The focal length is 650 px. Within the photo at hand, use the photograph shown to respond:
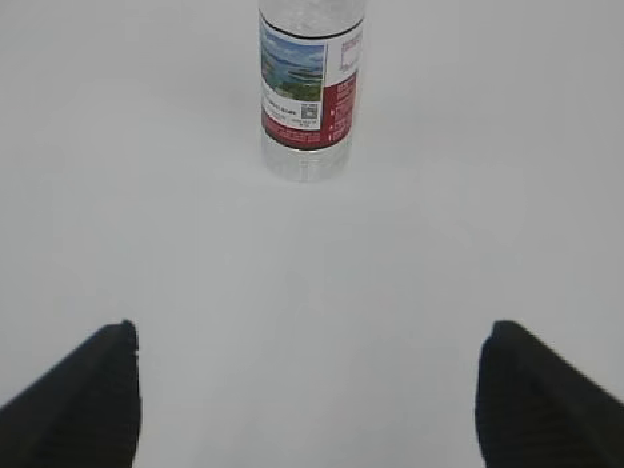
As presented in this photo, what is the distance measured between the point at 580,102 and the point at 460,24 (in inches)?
4.93

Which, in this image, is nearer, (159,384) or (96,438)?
(96,438)

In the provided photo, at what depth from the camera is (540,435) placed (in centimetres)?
9.3

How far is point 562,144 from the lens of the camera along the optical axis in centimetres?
48.8

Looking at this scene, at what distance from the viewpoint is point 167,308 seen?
390 millimetres

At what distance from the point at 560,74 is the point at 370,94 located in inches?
6.38

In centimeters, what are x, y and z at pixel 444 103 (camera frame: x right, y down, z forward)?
(10.4, -10.2, 50.8)

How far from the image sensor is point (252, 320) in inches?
15.27

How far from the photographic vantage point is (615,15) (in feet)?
1.92

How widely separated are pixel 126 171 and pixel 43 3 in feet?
0.69

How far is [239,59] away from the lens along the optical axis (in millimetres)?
526

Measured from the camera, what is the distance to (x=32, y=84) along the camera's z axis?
0.49 metres

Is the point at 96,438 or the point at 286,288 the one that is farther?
the point at 286,288

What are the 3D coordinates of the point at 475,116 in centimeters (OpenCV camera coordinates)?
(12.6, -9.0, 50.1)

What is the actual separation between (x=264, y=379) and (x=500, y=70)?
32.8 cm

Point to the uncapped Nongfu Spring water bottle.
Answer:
(310, 60)

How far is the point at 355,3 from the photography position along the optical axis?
0.36 m

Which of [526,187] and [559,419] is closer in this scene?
[559,419]
